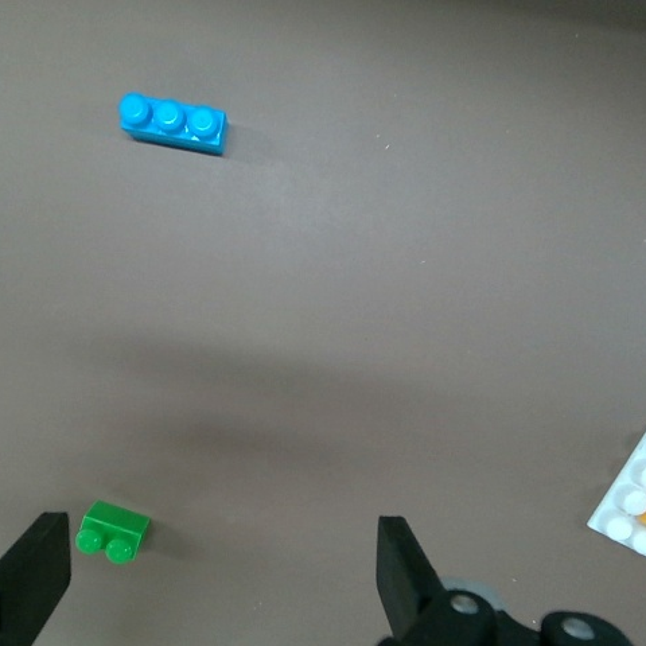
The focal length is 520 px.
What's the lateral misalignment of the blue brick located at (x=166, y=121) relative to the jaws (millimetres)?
left by 72 millimetres
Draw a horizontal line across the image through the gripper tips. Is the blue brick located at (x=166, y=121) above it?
yes
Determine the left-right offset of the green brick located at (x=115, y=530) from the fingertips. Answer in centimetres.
left by 13.6 centimetres
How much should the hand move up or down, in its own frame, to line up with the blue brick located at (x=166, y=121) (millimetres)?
up by 219 millimetres
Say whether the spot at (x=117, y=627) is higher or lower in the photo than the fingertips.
lower
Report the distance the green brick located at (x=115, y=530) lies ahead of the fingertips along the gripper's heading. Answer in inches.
about 13.7 inches
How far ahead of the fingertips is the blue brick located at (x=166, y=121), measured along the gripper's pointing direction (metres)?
about 0.318 metres
